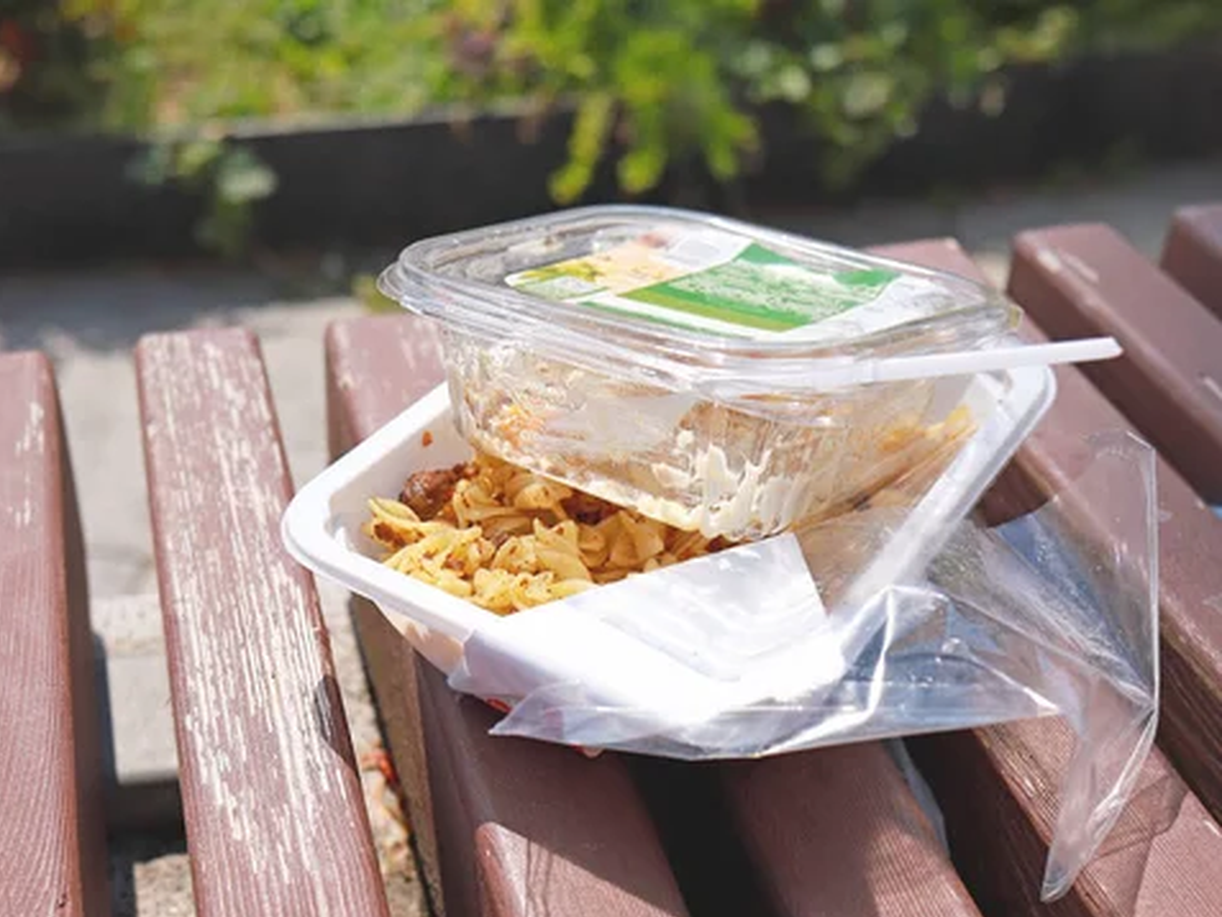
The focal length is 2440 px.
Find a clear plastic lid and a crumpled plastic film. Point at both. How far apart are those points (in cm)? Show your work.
Clear plastic lid: at (687, 295), depth ≈ 60.4 cm
Crumpled plastic film: at (867, 644), depth ≈ 55.5 cm
Gap across the image ≈ 9.1 cm
Depth gap = 60.4 − 55.5 = 4.9 cm
Total distance = √(gap across the image² + depth gap²) = √(9.1² + 4.9²) = 10.3 cm
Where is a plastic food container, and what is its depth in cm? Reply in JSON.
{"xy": [444, 446], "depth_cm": 64.0}
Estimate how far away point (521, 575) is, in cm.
57.2
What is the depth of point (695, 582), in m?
0.564
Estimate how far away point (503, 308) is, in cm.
60.3
